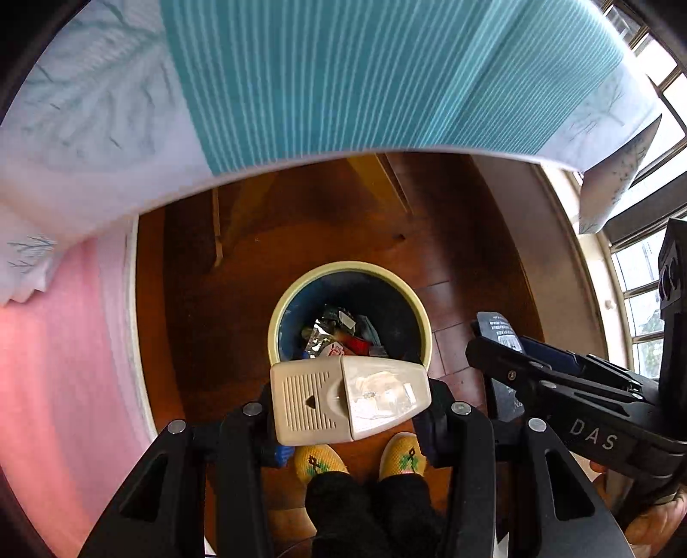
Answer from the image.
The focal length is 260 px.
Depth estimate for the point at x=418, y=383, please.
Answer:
8.1 cm
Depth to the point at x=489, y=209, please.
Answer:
73.8 cm
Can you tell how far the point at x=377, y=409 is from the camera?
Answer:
7.0 cm
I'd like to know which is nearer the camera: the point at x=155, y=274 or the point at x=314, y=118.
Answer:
the point at x=314, y=118
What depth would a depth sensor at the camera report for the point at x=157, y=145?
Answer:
6.9 cm
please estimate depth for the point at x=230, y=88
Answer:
6.2 cm
